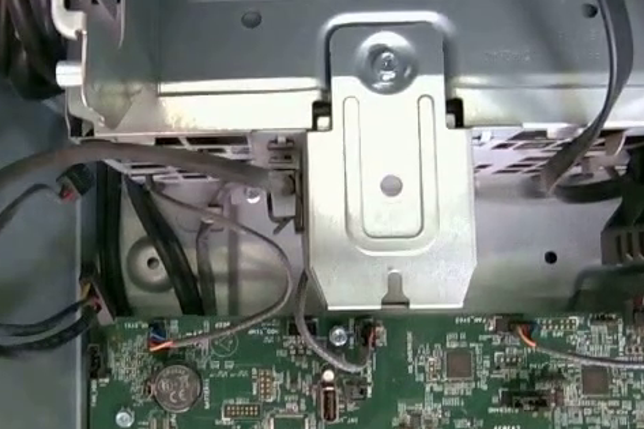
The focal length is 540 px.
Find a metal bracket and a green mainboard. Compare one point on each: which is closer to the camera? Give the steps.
Metal bracket: pixel (390, 172), depth: about 15.7 cm
Green mainboard: pixel (459, 413), depth: about 23.2 cm
Depths: 15.7 < 23.2
Closer: metal bracket
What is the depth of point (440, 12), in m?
0.16
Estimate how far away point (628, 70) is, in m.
0.14
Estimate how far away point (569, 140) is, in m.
0.17
